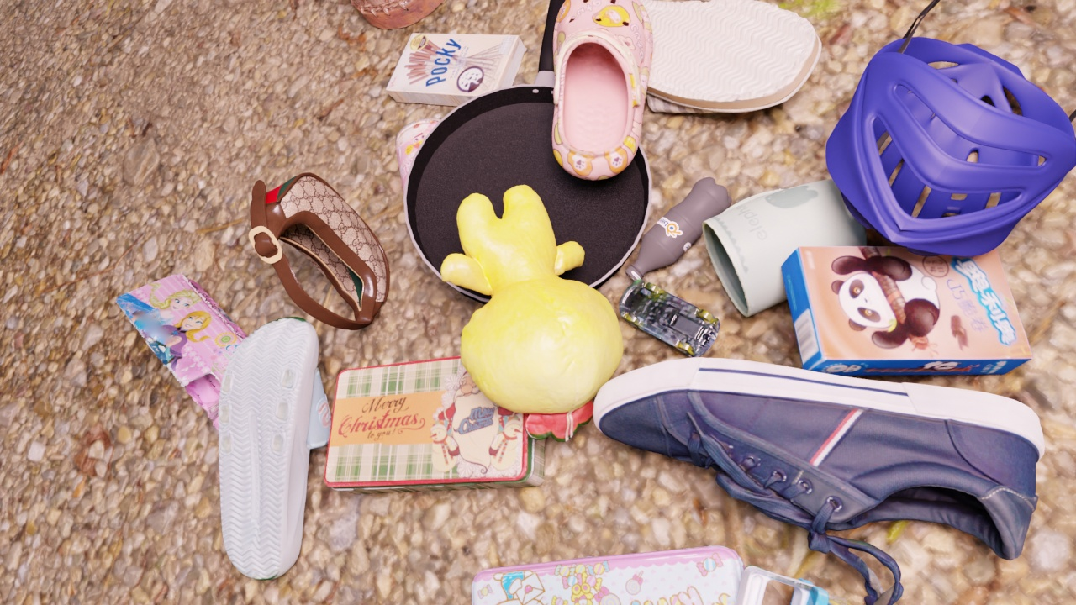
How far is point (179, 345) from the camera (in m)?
0.79
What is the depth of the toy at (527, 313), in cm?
61.5
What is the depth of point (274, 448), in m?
0.70
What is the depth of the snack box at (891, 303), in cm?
53.8
